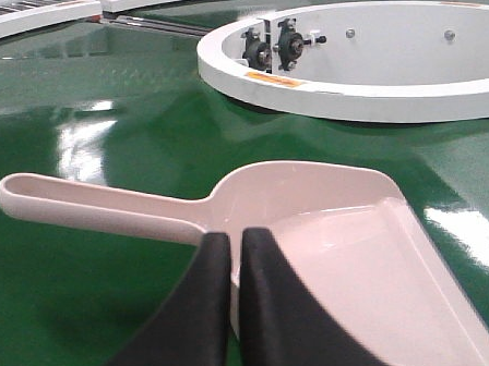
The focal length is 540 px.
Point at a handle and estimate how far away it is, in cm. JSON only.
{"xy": [32, 197], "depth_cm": 31.4}
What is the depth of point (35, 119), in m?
0.693
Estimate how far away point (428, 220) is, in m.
0.433
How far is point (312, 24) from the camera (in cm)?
112.0
